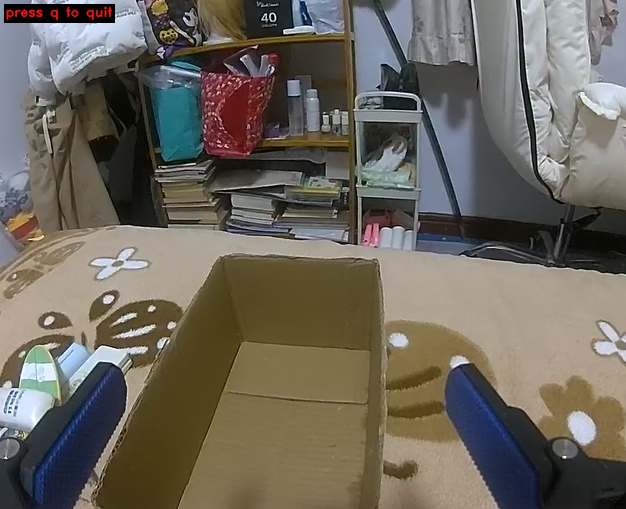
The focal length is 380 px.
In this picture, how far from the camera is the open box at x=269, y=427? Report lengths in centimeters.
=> 30.8
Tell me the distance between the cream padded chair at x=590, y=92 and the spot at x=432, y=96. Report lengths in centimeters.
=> 79.4
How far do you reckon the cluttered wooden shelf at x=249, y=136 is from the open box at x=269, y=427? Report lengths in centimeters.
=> 93.6
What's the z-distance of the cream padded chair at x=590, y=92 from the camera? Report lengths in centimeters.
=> 51.5
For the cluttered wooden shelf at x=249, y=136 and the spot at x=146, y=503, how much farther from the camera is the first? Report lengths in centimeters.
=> 88.6
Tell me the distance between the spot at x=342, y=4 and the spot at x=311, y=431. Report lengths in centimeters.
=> 107.5
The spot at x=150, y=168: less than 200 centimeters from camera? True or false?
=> true
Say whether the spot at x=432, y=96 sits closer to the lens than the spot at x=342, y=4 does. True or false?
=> false
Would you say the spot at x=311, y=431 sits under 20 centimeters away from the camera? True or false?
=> false
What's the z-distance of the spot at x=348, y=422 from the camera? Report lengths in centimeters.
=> 31.2
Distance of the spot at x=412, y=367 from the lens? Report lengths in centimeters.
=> 36.6
